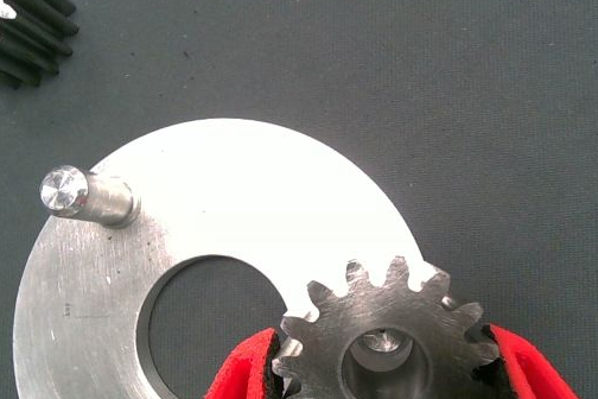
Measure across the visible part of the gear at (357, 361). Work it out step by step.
Real size ≈ 3.8 cm
Edge pixels: (284, 344), (489, 393)
Size in the image = √((489 − 284)² + (393 − 344)²) = 211 px
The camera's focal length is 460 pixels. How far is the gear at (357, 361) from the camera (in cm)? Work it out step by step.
Distance = focal length × real size / size in the image = 460 × 3.8 / 211 = 8.3 cm
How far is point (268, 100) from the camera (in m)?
0.151
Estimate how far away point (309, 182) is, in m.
0.140
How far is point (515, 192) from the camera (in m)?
0.139
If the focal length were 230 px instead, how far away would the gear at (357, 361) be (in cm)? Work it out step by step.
Distance = focal length × real size / size in the image = 230 × 3.8 / 211 = 4.1 cm
